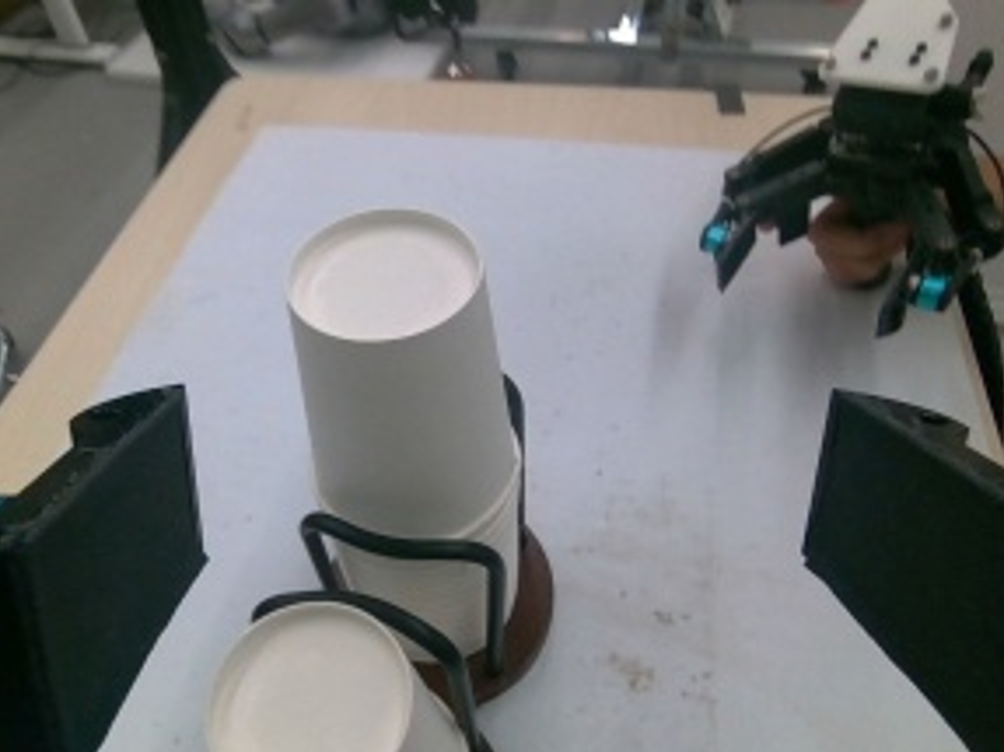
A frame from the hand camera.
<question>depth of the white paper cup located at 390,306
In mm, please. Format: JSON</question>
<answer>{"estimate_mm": 207}</answer>
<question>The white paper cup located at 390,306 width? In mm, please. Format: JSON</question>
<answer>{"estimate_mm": 58}</answer>
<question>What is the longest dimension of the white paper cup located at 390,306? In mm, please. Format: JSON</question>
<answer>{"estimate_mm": 101}</answer>
